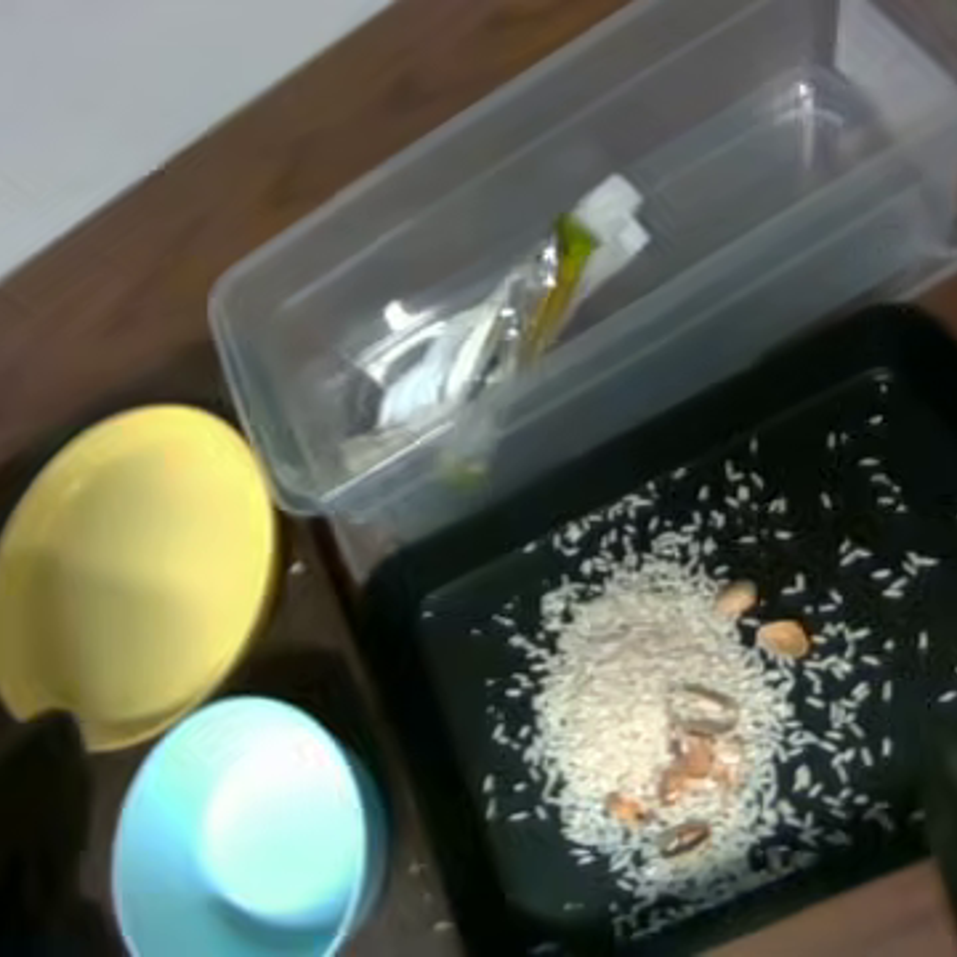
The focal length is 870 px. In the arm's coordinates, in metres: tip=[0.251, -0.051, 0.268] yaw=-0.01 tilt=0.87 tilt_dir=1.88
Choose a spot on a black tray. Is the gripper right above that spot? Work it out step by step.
Black tray: pixel (867, 394)
Where the gripper would land: (746, 814)
Error right in the picture ~ 0.066 m
Error up in the picture ~ 0.167 m
Picture right, in the arm's axes = (cos(yaw), sin(yaw)) = (cos(-0.01), sin(-0.01)) = (1.000, -0.010)
Picture up, in the arm's axes = (-sin(yaw), cos(yaw)) = (0.010, 1.000)
Move = error right * picture right + error up * picture up = 0.066 * (1.000, -0.010) + 0.167 * (0.010, 1.000) = (0.068, 0.166) m
Target = tip + move = (0.251, -0.051) + (0.068, 0.166) = (0.319, 0.115) m
Length of the move = sqrt(0.068**2 + 0.166**2) = 0.179 m
Lined up (within 0.02 m)? 0.179 >= 0.02, so no
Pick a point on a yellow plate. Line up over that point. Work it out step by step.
Yellow plate: pixel (128, 586)
Where the gripper would land: (746, 814)
Error right in the picture ~ -0.313 m
Error up in the picture ~ 0.113 m
Picture right, in the arm's axes = (cos(yaw), sin(yaw)) = (cos(-0.01), sin(-0.01)) = (1.000, -0.010)
Picture up, in the arm's axes = (-sin(yaw), cos(yaw)) = (0.010, 1.000)
Move = error right * picture right + error up * picture up = -0.313 * (1.000, -0.010) + 0.113 * (0.010, 1.000) = (-0.312, 0.116) m
Target = tip + move = (0.251, -0.051) + (-0.312, 0.116) = (-0.061, 0.065) m
Length of the move = sqrt((-0.312)**2 + 0.116**2) = 0.333 m
Lined up to begin with (within 0.02 m)? 0.333 >= 0.02, so no
